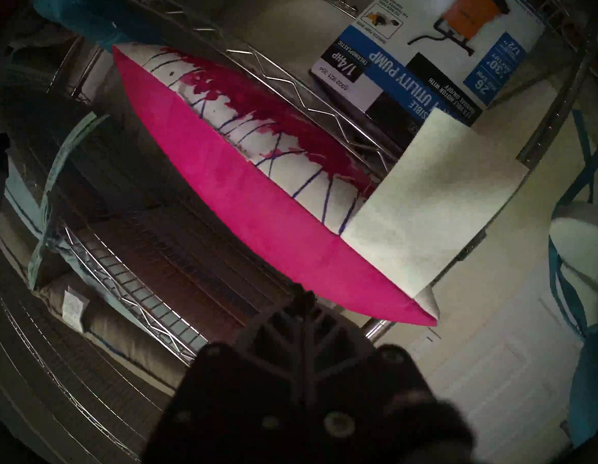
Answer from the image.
### Depth estimate for the point at (493,255), please.
(A) 738 mm
(B) 104 mm
(C) 199 mm
(D) 383 mm
A

### How far apart, point to point, are the point at (134,40) and the point at (369,169)?
(A) 1521 mm
(B) 939 mm
(C) 579 mm
C

### Compute the depth of the point at (334,23) in camera coordinates.
(A) 326 mm
(B) 706 mm
B

### Which sits in front relative to the camera, the point at (134,40) or the point at (369,169)?
(A) the point at (369,169)
(B) the point at (134,40)
A

### Answer this for the image: the point at (339,252) closer to the camera than the point at (151,227)?
(A) No
(B) Yes
B

### At what distance from the camera does the point at (321,105) appear?
(A) 741 mm
(B) 1229 mm
(C) 447 mm
(D) 269 mm
D

